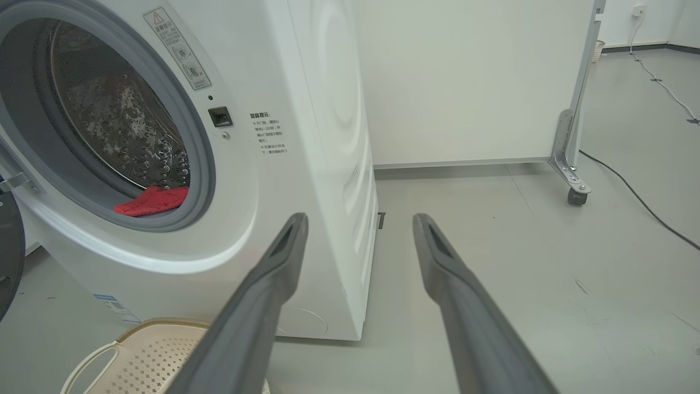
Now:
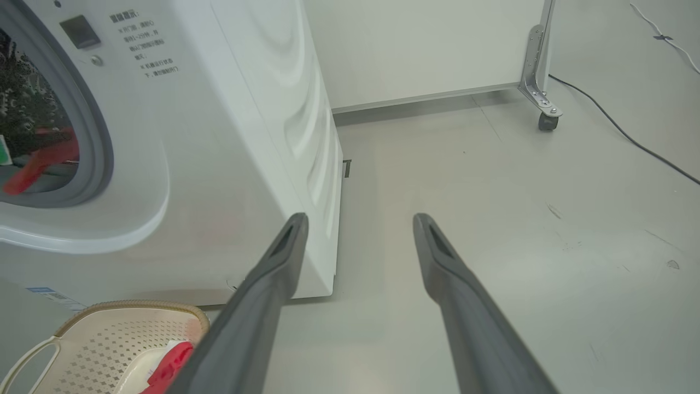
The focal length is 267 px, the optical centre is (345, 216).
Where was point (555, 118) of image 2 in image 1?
[584, 194]
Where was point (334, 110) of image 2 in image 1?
[376, 166]
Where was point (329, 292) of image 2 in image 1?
[358, 337]
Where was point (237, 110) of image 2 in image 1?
[319, 180]
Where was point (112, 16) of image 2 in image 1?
[252, 114]
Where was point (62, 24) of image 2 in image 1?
[209, 110]
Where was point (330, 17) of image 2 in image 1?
[381, 93]
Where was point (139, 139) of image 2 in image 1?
[238, 191]
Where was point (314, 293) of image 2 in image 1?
[344, 336]
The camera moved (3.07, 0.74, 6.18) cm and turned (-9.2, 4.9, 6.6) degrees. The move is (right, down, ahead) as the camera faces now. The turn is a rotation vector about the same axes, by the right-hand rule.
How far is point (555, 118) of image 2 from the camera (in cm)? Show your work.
In image 1: (584, 194)
Lens distortion: too large to triangulate
Depth by eye ≈ 66.6 cm
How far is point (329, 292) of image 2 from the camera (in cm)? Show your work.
In image 1: (358, 337)
Lens distortion: small
Without the rotation = (358, 337) rotated by (9.2, -4.9, -6.6) degrees = (346, 287)
Parallax in x = 346 − 329 = 17 px
Pixels from centre = 346 − 345 = 1 px
Depth = (focal length × move right − pixels from centre × move ahead) ÷ parallax = (267 × 3.07 − 1 × 6.18) ÷ 17 = (819.69 − 6.18) ÷ 17 = 813.51 ÷ 17 = 47.9 cm
